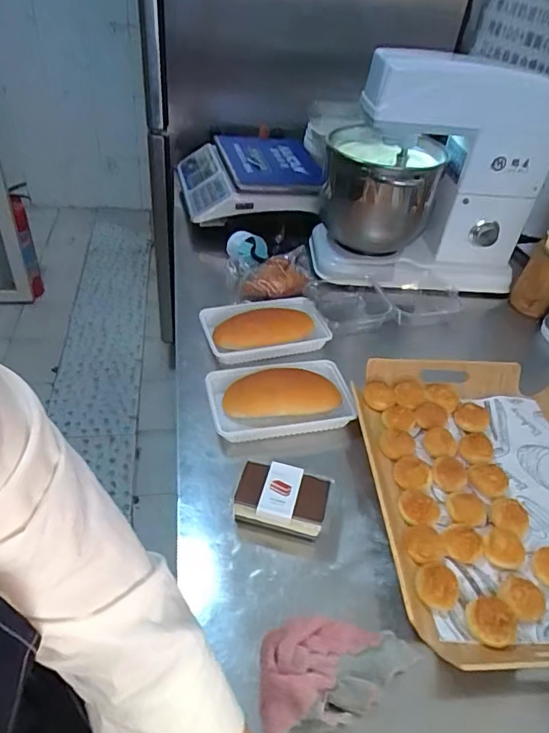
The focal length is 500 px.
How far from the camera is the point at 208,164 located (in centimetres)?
118.3

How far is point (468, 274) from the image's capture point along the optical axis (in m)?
1.02

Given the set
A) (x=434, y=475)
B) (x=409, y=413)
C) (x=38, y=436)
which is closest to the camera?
(x=38, y=436)

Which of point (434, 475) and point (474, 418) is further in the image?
point (474, 418)

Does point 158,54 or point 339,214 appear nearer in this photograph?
point 339,214

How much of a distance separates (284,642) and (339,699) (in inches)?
2.73

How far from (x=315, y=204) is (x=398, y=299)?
0.28 metres

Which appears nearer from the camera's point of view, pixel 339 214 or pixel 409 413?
pixel 409 413

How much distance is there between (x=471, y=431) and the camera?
73.1 cm

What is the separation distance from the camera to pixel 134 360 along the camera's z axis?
186.8cm

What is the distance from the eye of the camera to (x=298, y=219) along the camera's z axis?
44.70 inches

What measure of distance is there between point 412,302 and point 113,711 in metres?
0.86

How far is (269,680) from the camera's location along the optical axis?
1.500 feet

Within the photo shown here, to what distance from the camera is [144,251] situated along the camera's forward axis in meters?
2.26

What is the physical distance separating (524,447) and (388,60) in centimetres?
61.3

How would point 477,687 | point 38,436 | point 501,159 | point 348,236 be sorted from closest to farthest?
point 38,436
point 477,687
point 501,159
point 348,236

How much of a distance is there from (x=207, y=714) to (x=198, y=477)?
348 millimetres

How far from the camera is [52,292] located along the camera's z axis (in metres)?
2.16

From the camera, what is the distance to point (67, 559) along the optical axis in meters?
0.26

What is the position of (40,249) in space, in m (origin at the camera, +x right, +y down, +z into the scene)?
(-1.072, -0.534, 2.300)

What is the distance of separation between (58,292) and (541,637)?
83.72 inches

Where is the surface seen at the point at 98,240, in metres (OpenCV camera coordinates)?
(-0.821, -0.590, 2.346)

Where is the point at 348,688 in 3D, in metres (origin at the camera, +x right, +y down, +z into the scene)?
(0.069, 0.302, 0.471)
